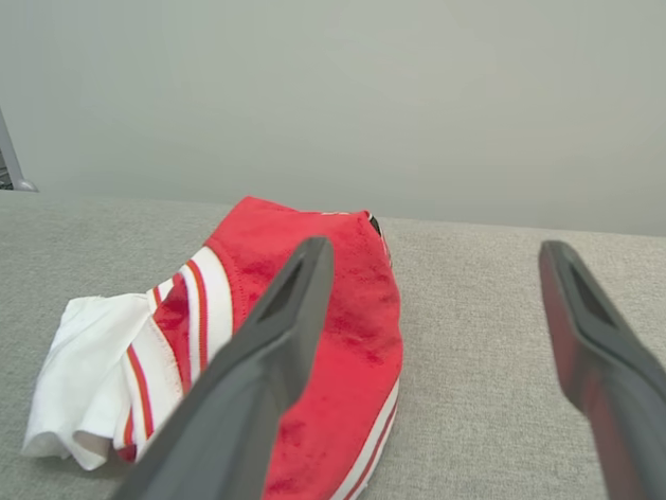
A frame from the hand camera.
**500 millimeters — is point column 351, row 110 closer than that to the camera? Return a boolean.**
false

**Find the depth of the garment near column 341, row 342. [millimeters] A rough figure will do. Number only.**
255

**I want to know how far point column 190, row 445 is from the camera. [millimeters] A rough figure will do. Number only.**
69

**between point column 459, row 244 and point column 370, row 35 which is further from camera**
point column 370, row 35

